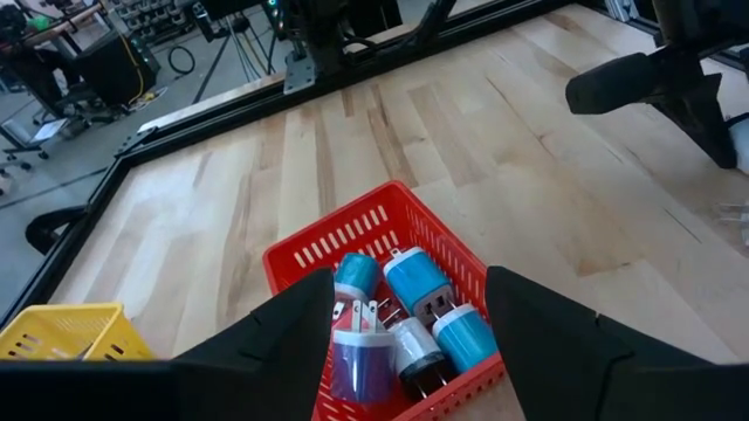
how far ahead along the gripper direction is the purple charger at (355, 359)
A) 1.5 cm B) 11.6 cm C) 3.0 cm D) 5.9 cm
D) 5.9 cm
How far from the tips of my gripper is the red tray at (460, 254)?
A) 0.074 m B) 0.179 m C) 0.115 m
C) 0.115 m
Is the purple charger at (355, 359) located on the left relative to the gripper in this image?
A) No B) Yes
B) Yes
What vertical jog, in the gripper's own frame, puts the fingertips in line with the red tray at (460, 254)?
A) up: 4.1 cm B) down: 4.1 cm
B) down: 4.1 cm
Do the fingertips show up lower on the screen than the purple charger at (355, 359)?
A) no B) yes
A) no
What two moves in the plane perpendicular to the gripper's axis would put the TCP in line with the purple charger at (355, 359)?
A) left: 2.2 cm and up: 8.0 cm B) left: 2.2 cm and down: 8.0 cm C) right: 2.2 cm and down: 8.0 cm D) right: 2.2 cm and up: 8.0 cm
B) left: 2.2 cm and down: 8.0 cm
